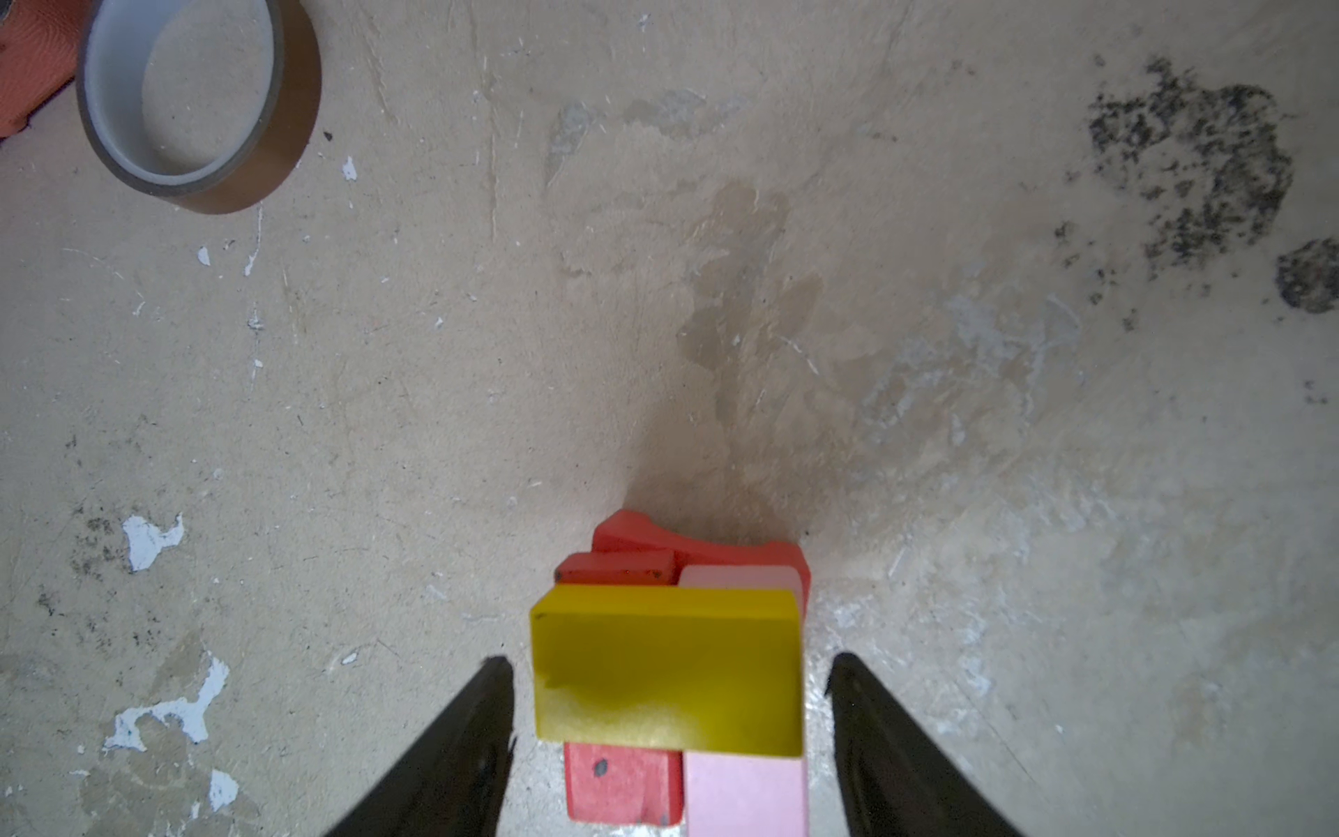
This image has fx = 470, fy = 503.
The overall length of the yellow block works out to 5.8 cm.
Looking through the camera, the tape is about 17.4 cm away.
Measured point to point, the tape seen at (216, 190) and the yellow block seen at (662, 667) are 22.3 cm apart.
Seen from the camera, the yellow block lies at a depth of 10.1 cm.
